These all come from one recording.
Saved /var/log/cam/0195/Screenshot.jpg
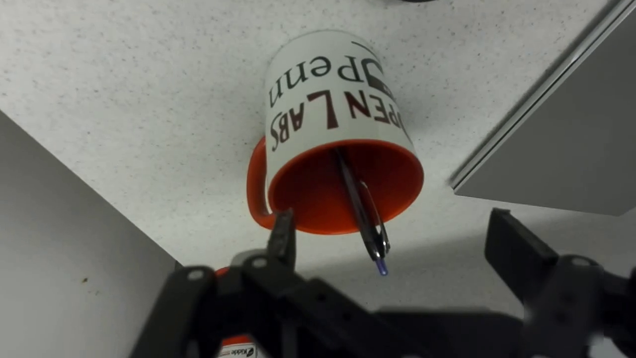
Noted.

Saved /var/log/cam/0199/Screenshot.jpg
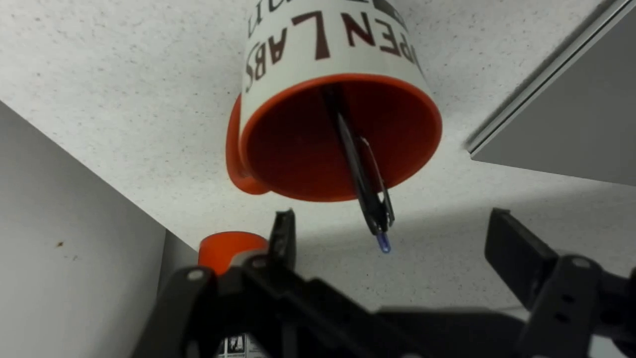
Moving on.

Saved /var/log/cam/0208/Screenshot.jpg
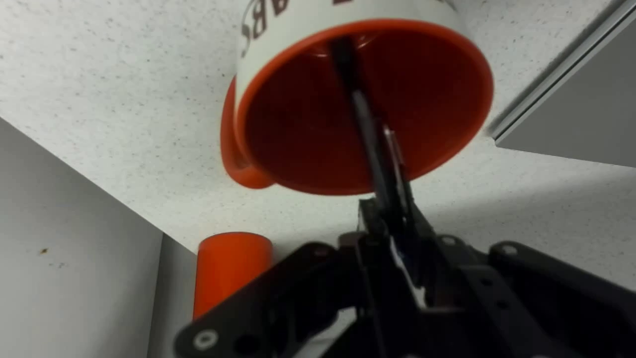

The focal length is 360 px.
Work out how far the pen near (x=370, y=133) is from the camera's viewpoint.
147 mm

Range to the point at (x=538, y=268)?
110 mm

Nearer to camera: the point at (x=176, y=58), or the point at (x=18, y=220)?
The point at (x=176, y=58)

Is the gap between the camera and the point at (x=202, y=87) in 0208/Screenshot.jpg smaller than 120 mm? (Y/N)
N

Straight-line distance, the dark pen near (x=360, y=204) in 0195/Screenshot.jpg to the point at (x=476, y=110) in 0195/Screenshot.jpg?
142 mm

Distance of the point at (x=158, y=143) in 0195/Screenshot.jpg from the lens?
280 mm

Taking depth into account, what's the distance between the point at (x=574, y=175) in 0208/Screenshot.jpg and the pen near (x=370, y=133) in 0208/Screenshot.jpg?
308 mm

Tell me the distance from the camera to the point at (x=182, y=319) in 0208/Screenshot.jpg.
449 mm

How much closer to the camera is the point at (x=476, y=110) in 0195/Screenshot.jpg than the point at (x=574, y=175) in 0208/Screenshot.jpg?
64 mm

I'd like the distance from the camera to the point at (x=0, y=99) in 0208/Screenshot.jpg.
213 mm

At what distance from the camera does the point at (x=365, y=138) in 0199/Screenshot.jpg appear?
197 mm

